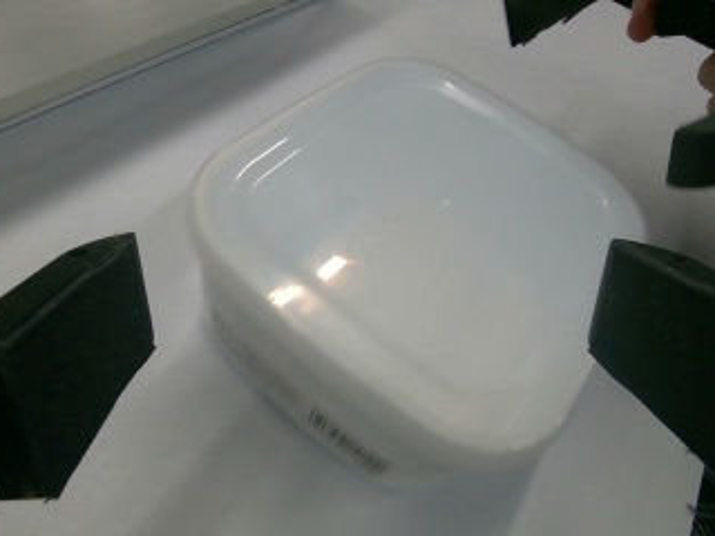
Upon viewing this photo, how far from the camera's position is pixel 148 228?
0.624 ft

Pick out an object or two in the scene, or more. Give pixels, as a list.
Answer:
- barcode label (345,438)

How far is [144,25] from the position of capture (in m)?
0.234

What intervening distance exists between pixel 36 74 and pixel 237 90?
9.1cm

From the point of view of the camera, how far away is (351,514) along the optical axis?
150mm

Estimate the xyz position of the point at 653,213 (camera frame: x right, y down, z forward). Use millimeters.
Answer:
(168, -31, 281)

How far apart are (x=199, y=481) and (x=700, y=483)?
0.600 feet

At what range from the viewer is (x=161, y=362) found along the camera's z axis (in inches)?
6.34

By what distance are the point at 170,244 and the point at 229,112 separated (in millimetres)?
86

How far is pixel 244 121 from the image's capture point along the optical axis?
0.240 m

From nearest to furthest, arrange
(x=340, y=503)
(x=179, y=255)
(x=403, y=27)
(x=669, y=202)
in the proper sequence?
(x=340, y=503) → (x=179, y=255) → (x=669, y=202) → (x=403, y=27)

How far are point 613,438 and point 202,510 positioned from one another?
152 mm

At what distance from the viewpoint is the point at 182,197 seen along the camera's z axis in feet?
0.666

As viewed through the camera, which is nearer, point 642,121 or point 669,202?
point 669,202

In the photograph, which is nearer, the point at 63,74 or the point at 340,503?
the point at 340,503

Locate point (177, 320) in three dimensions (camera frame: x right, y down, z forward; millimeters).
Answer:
(-65, 19, 171)

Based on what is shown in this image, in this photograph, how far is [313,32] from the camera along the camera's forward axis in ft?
0.987

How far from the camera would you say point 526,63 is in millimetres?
348
